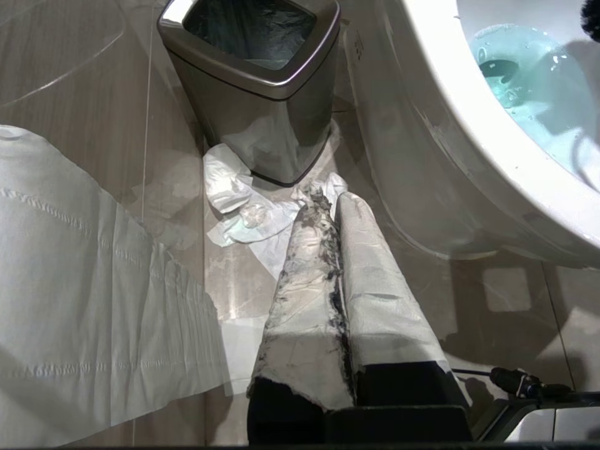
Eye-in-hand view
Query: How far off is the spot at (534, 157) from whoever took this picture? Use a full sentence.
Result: Measured from the camera, the spot at (534, 157) is 8.5 inches away.
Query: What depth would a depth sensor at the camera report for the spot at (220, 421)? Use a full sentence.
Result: Along the camera's viewing axis, the spot at (220, 421) is 25.7 inches out.
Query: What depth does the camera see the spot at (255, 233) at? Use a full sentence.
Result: The depth of the spot at (255, 233) is 30.1 inches.
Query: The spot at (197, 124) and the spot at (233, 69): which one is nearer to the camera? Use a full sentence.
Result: Of the spot at (197, 124) and the spot at (233, 69), the shallower in depth is the spot at (233, 69).
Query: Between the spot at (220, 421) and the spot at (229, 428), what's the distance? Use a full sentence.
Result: The distance of the spot at (220, 421) from the spot at (229, 428) is about 0.7 inches.
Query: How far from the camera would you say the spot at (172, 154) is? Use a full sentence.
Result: The depth of the spot at (172, 154) is 23.1 inches.
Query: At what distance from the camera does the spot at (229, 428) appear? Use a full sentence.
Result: The z-distance from the camera to the spot at (229, 428) is 25.6 inches.
